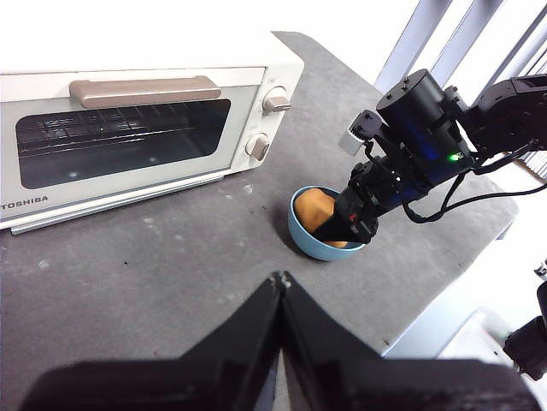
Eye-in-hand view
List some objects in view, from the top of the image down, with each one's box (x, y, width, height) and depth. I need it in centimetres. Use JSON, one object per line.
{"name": "white toaster oven", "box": [0, 33, 303, 201], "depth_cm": 53.9}
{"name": "blue bowl", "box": [288, 186, 76, 75], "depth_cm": 50.9}
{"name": "orange bread roll", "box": [294, 188, 53, 60], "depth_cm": 52.0}

